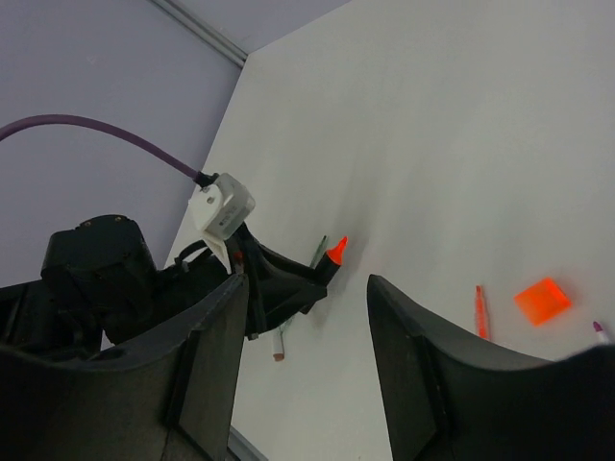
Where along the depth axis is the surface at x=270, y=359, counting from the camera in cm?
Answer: about 47.9 centimeters
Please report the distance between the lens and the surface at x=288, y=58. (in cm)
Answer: about 74.2 centimeters
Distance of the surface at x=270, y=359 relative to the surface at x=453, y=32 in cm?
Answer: about 46.2 centimeters
